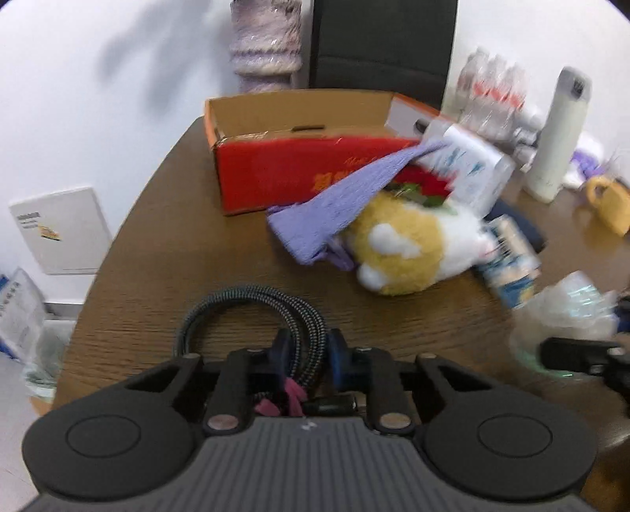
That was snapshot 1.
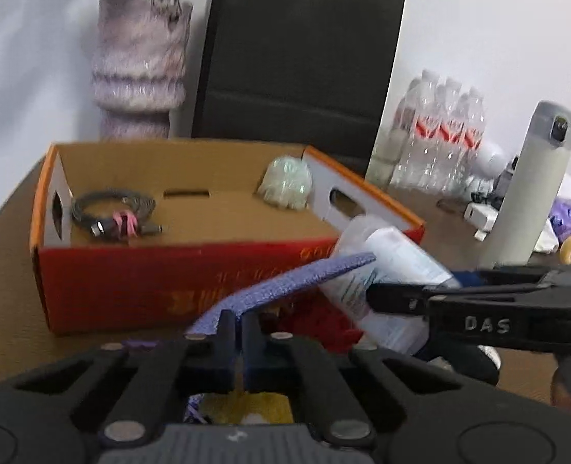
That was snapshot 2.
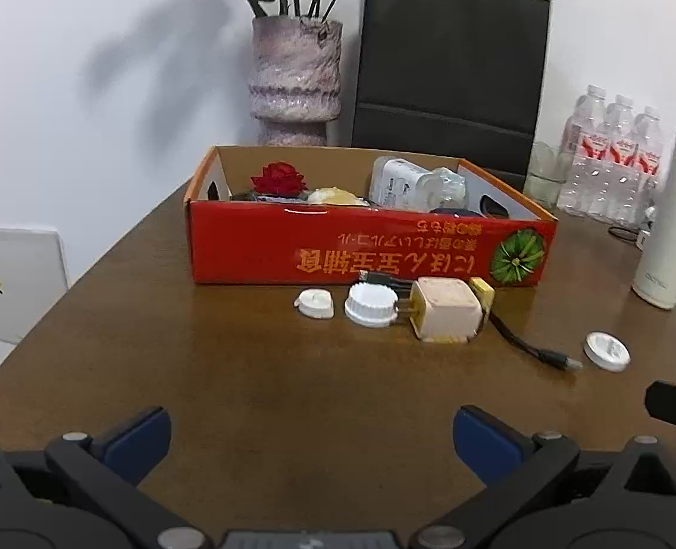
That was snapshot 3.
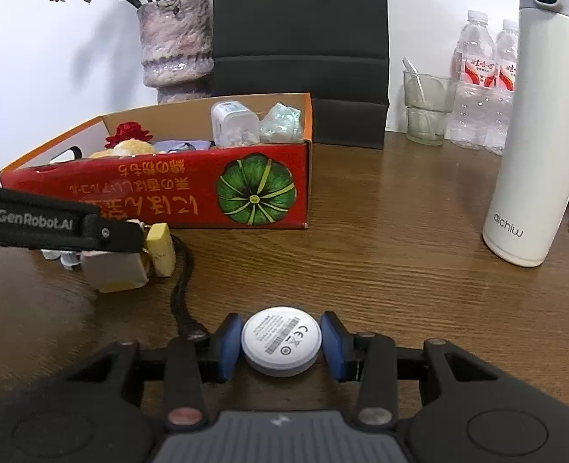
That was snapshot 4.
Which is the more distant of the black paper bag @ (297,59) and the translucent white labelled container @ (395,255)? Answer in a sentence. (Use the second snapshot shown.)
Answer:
Checking the black paper bag @ (297,59) against the translucent white labelled container @ (395,255), the farther from the camera turns out to be the black paper bag.
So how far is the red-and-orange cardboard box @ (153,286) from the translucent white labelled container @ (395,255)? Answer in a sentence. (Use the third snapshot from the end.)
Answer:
Going straight from the red-and-orange cardboard box @ (153,286) to the translucent white labelled container @ (395,255) covers 0.154 m.
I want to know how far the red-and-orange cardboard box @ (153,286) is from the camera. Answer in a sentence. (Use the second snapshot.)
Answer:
The red-and-orange cardboard box @ (153,286) lies at roughly 0.235 m from the camera.
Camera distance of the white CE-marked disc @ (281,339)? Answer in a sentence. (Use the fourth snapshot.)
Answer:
By my estimate, the white CE-marked disc @ (281,339) is 0.132 m from the camera.
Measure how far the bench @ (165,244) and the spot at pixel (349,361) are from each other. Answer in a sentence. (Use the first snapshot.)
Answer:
The straight-line distance between the bench @ (165,244) and the spot at pixel (349,361) is 0.196 m.
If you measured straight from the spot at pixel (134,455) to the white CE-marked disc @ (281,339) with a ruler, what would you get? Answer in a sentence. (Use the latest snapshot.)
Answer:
Going straight from the spot at pixel (134,455) to the white CE-marked disc @ (281,339) covers 0.095 m.
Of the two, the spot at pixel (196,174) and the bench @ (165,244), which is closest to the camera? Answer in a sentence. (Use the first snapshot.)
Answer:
Between the bench @ (165,244) and the spot at pixel (196,174), the nearer to the camera turns out to be the bench @ (165,244).
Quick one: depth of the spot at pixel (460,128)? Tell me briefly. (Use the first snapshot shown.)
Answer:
The depth of the spot at pixel (460,128) is 0.215 m.
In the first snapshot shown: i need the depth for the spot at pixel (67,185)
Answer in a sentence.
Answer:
The spot at pixel (67,185) lies at roughly 0.600 m from the camera.
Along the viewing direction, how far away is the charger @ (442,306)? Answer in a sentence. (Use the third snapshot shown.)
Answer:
The distance between the lens and the charger @ (442,306) is 0.301 m.
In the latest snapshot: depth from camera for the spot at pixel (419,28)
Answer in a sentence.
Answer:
The spot at pixel (419,28) is at a depth of 0.411 m.
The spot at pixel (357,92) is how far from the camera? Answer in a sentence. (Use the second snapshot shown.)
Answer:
The distance from the camera to the spot at pixel (357,92) is 0.508 m.
